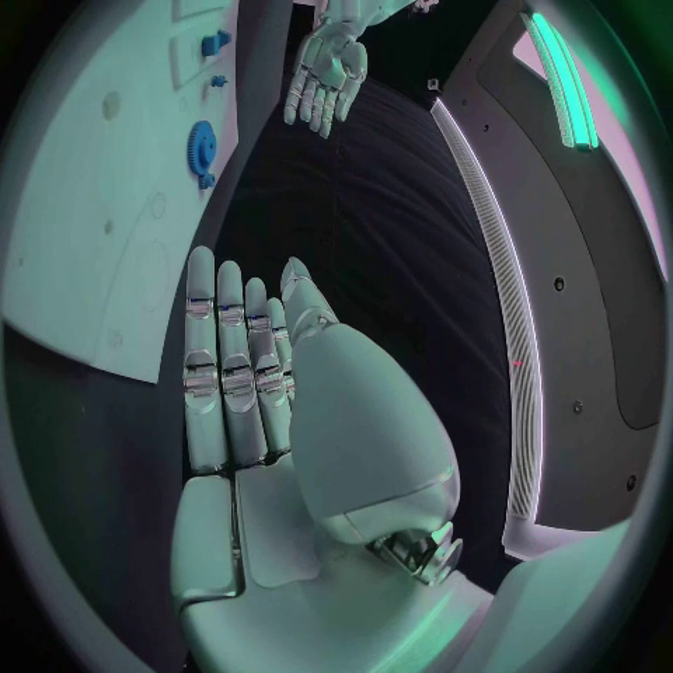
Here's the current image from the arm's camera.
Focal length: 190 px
For this image, determine the depth of pixel (433, 236). Use a full sentence.

Measured from the camera, pixel (433, 236) is 93 cm away.

Tell me the distance from the viewpoint to pixel (470, 311). Use a full sentence.

From where the picture was taken, pixel (470, 311) is about 89 cm away.

What's nearer the camera in this picture, pixel (433, 257) or pixel (365, 275)? Use a full sentence.

Checking pixel (433, 257) against pixel (365, 275), the one with less depth is pixel (365, 275).

